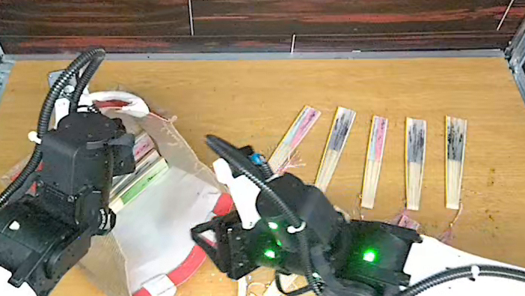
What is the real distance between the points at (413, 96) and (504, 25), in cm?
26.8
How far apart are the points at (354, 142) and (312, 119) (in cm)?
9.3
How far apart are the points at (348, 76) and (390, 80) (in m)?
0.093
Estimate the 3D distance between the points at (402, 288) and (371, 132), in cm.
58.6
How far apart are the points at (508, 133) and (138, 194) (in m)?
0.744
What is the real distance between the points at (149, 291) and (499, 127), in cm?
75.6
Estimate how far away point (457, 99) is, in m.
1.158
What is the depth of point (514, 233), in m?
0.944
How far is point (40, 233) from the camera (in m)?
0.499
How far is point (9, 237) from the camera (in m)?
0.496
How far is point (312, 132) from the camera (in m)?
1.082
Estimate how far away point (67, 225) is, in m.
0.536
